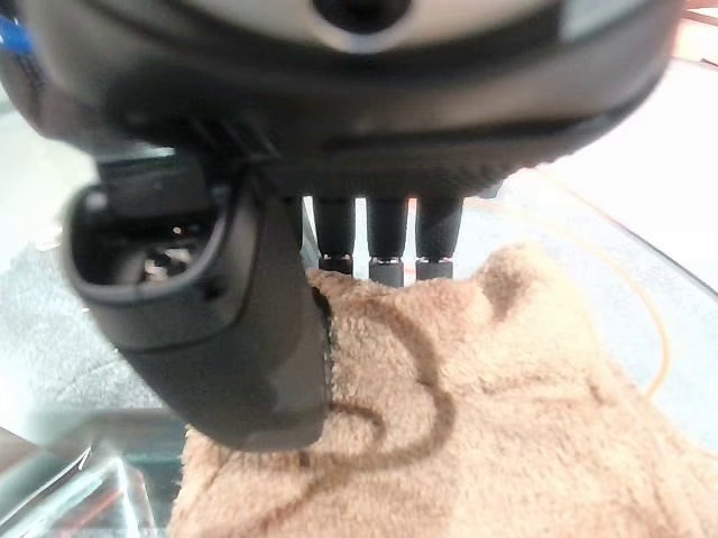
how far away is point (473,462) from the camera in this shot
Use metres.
0.090
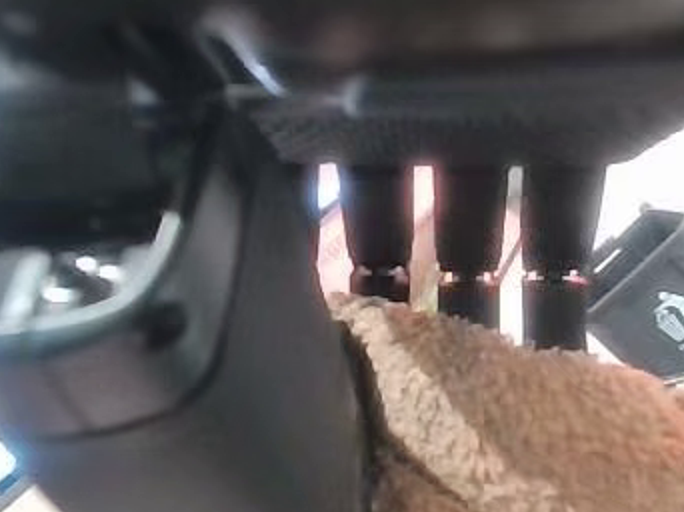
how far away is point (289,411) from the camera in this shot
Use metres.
0.070
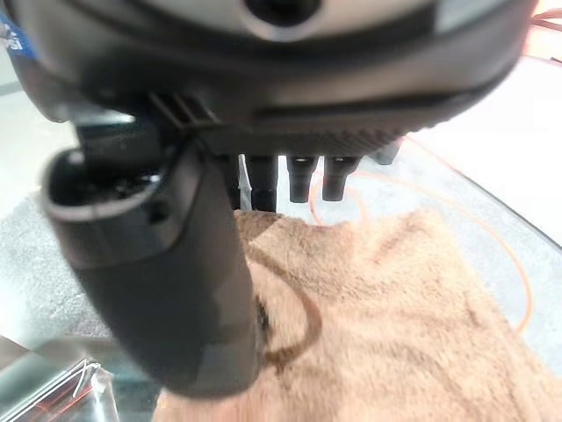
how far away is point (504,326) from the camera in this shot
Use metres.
0.127
